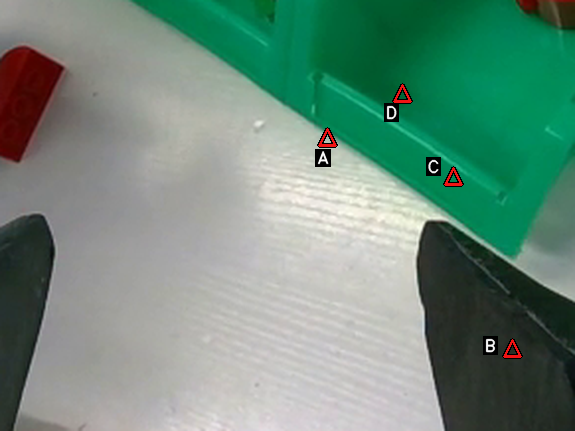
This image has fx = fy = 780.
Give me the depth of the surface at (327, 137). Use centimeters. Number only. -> 36.8
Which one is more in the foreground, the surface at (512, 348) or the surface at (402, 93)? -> surface at (512, 348)
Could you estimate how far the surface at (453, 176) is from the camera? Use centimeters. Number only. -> 29.7
